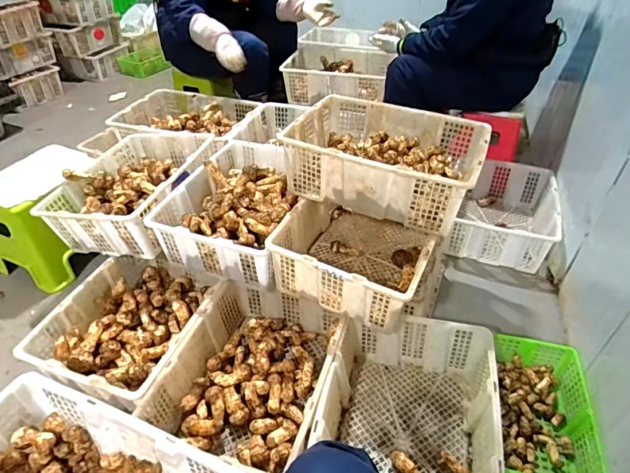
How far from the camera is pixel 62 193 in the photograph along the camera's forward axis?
120.3cm

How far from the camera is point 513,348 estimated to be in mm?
1029

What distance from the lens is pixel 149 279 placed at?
4.040ft

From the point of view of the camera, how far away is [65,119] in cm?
219.2

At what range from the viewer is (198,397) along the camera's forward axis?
0.969 m

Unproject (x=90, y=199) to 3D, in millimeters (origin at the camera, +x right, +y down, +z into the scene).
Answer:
(-652, -107, 1229)

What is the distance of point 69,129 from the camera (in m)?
2.124

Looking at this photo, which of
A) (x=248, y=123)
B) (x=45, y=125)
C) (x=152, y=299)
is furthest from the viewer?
(x=45, y=125)

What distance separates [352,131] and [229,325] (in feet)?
2.216

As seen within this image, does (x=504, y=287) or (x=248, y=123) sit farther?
(x=248, y=123)

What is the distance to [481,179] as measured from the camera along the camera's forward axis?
63.47 inches

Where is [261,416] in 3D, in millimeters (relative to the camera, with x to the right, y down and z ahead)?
(-122, 413, 950)

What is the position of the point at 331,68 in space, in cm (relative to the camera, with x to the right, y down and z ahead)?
(7.4, -76.8, 193.9)

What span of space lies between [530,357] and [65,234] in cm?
128.3

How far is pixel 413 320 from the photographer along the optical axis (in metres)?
1.008

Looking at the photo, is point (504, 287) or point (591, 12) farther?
point (591, 12)

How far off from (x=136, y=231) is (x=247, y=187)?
321mm

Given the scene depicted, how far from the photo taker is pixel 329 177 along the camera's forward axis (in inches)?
40.62

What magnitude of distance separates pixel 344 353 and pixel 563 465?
1.715 feet

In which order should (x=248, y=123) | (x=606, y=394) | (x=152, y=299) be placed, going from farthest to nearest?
(x=248, y=123), (x=152, y=299), (x=606, y=394)

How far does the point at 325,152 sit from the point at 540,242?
27.72 inches

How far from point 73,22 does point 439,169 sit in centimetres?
225.5
